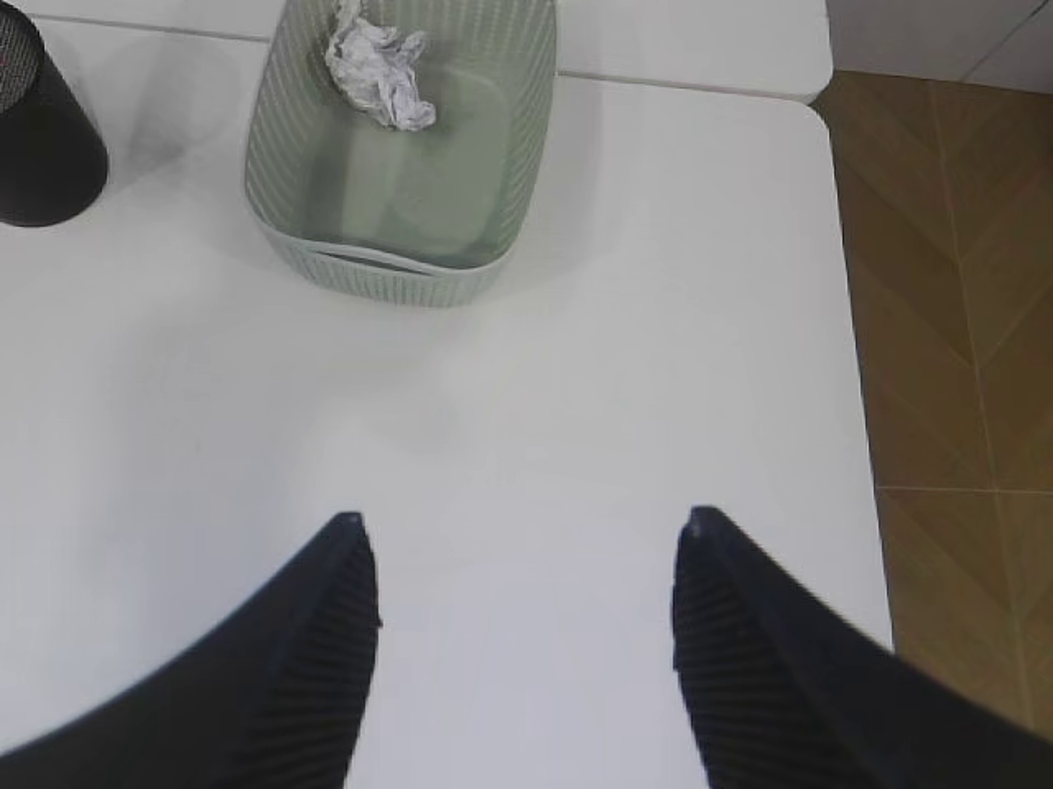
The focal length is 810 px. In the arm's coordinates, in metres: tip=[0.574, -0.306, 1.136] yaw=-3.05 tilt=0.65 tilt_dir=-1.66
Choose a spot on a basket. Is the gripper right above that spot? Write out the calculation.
Basket: pixel (403, 217)
Going straight down, the gripper lands at: (427, 537)
Gap right in the image: about -0.017 m
Gap up in the image: about 0.201 m
Image right, in the arm's axes = (cos(yaw), sin(yaw)) = (cos(-3.05), sin(-3.05)) = (-0.996, -0.091)
Image up, in the arm's axes = (-sin(yaw), cos(yaw)) = (0.091, -0.996)
Move = gap right * image right + gap up * image up = -0.017 * (-0.996, -0.091) + 0.201 * (0.091, -0.996) = (0.035, -0.199) m
Target = tip + move = (0.574, -0.306) + (0.035, -0.199) = (0.609, -0.505) m
Distance to move = sqrt(0.035^2 + (-0.199)^2) = 0.202 m
Lined up (within 0.02 m)? 0.202 >= 0.02, so no
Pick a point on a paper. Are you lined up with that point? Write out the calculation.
Paper: pixel (371, 61)
Going straight down, the gripper lands at: (427, 537)
Gap right in the image: about -0.039 m
Gap up in the image: about 0.280 m
Image right, in the arm's axes = (cos(yaw), sin(yaw)) = (cos(-3.05), sin(-3.05)) = (-0.996, -0.091)
Image up, in the arm's axes = (-sin(yaw), cos(yaw)) = (0.091, -0.996)
Move = gap right * image right + gap up * image up = -0.039 * (-0.996, -0.091) + 0.280 * (0.091, -0.996) = (0.064, -0.275) m
Target = tip + move = (0.574, -0.306) + (0.064, -0.275) = (0.638, -0.581) m
Distance to move = sqrt(0.064^2 + (-0.275)^2) = 0.282 m
Lined up (within 0.02 m)? 0.282 >= 0.02, so no
